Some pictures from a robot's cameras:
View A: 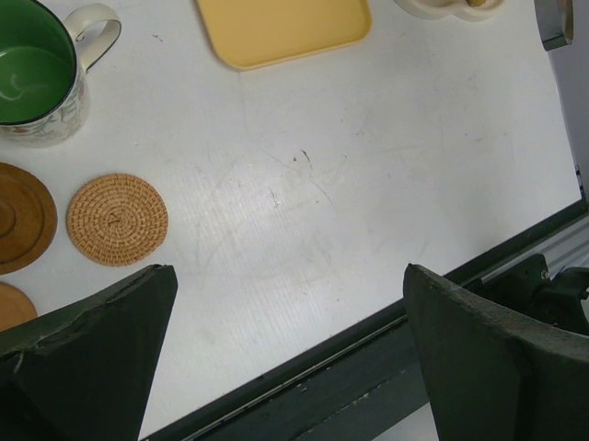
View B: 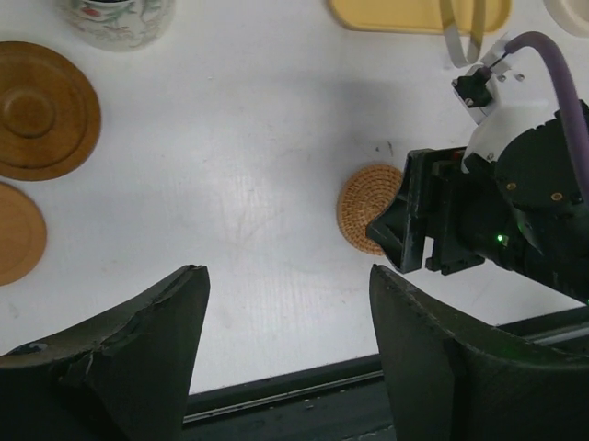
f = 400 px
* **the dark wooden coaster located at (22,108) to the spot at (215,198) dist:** 17.4 cm
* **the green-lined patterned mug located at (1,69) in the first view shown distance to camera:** 37.6 cm
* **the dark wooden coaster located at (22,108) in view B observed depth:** 32.2 cm
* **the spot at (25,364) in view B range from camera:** 5.7 cm
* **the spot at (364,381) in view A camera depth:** 54.6 cm
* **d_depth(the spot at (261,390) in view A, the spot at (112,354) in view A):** 39.4 cm
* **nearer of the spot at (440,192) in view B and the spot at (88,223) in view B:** the spot at (440,192) in view B
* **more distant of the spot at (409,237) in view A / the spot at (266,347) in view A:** the spot at (409,237) in view A
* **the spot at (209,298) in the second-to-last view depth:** 46.3 cm
